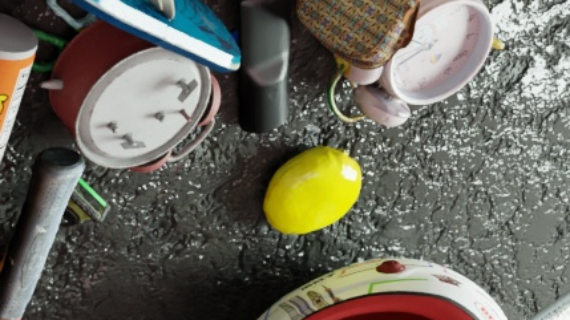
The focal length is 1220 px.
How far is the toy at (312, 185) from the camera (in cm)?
106.8
